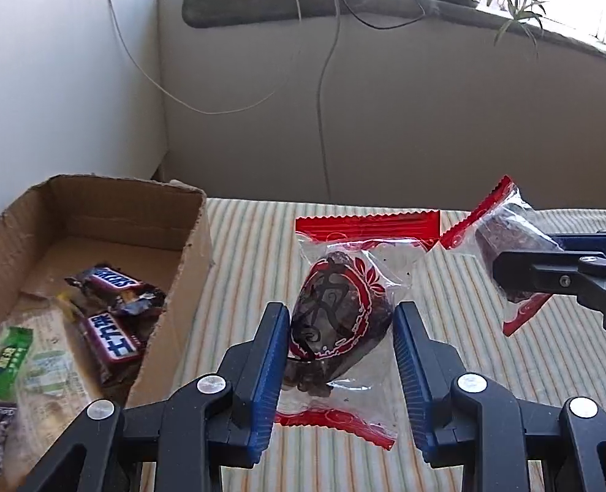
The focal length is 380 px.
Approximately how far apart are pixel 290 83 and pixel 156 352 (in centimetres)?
54.2

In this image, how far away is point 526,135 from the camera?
0.657 m

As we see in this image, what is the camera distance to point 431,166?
701mm

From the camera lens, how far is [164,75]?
1.960 ft

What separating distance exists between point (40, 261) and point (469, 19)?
0.698 metres

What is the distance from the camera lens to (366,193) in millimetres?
739

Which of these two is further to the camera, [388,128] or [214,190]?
[214,190]

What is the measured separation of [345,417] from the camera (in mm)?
108

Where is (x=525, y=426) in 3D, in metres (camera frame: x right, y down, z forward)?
(0.046, 0.040, 0.063)

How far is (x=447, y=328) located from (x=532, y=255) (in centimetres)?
12.6

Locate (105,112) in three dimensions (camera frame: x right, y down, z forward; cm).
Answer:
(-26.5, -16.8, 42.6)

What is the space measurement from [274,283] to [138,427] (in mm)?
216

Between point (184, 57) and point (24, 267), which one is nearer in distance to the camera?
point (24, 267)

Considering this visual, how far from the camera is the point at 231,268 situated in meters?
0.296

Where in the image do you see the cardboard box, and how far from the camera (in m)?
[193,263], 0.233 m

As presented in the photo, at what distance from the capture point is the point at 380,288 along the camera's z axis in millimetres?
115

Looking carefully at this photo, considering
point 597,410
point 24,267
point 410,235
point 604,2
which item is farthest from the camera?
point 604,2

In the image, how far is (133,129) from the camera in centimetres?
52.7
